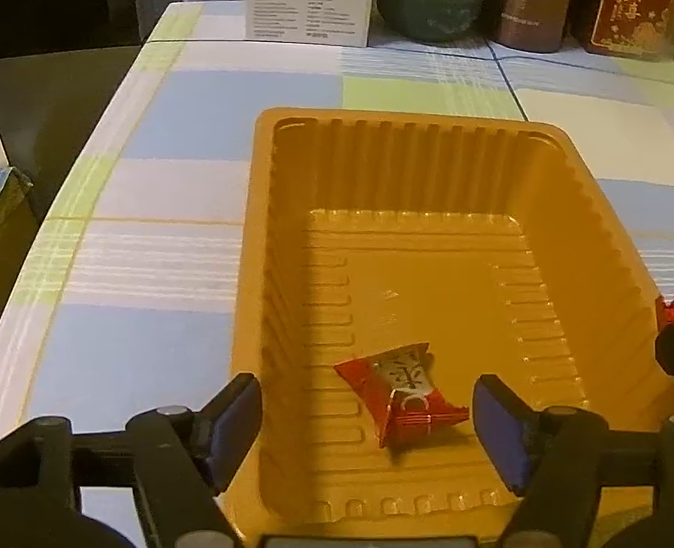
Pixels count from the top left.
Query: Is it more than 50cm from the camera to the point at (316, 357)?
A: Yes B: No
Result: B
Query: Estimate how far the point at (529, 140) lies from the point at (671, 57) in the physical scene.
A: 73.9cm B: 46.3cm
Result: B
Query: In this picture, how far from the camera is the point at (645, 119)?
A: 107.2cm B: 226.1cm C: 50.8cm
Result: C
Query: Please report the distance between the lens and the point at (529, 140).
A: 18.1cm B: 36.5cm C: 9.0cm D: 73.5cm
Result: B
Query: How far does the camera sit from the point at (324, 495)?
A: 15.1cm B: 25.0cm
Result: B
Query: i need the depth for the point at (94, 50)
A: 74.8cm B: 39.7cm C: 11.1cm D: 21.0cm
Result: A
